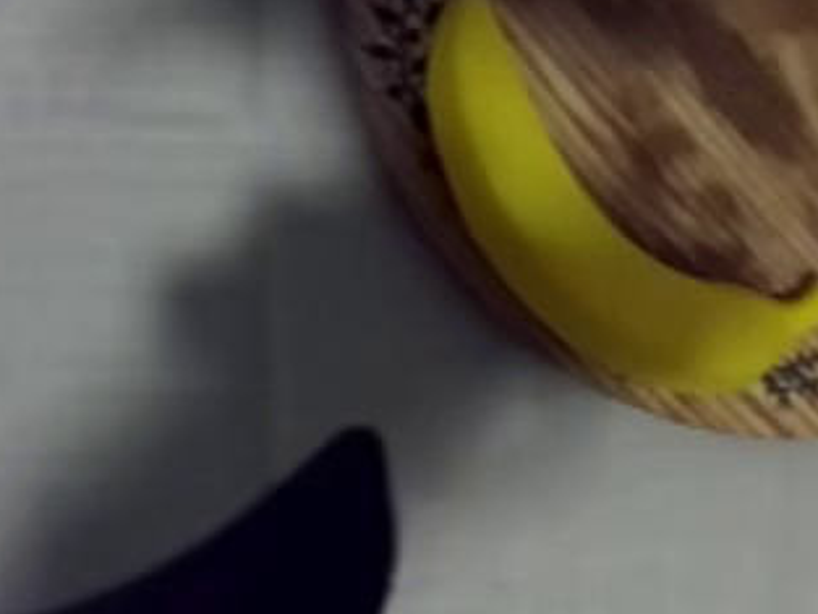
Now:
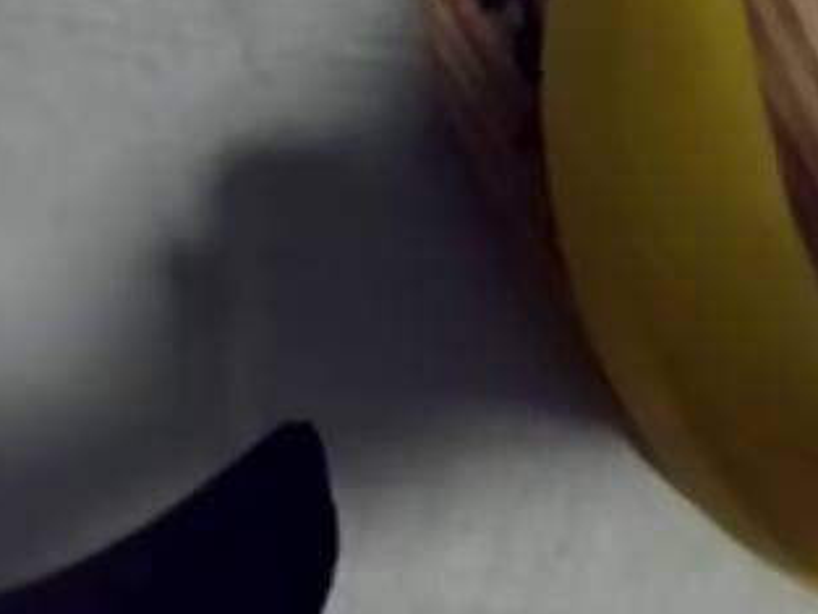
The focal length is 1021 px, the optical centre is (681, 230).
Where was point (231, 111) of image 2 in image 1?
[263, 180]
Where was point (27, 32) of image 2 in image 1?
[138, 153]
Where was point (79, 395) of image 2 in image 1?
[177, 376]
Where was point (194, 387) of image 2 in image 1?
[252, 354]
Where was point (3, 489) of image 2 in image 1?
[122, 461]
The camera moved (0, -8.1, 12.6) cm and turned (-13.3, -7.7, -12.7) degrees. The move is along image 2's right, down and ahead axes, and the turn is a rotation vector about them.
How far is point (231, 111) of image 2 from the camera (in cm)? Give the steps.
Same point in image 1: (263, 180)
Lens distortion: too large to triangulate
Depth ~ 14.6 cm
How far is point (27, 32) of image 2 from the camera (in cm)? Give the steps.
Same point in image 1: (138, 153)
Lens distortion: too large to triangulate
Depth ~ 13.6 cm
